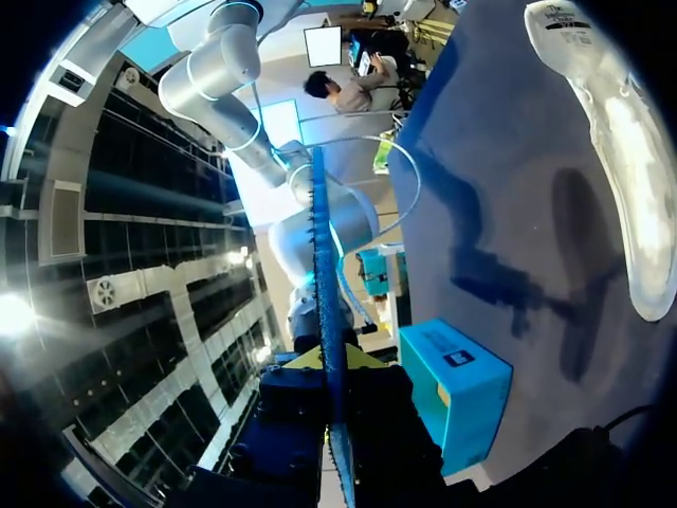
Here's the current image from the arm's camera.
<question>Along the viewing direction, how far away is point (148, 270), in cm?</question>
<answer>295.3 cm</answer>
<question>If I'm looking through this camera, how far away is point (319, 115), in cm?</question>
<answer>184.5 cm</answer>
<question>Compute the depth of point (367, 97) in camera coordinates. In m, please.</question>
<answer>1.355 m</answer>
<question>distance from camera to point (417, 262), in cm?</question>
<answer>79.6 cm</answer>
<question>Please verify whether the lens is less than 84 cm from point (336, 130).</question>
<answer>No</answer>
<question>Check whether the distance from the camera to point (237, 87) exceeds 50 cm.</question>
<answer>No</answer>
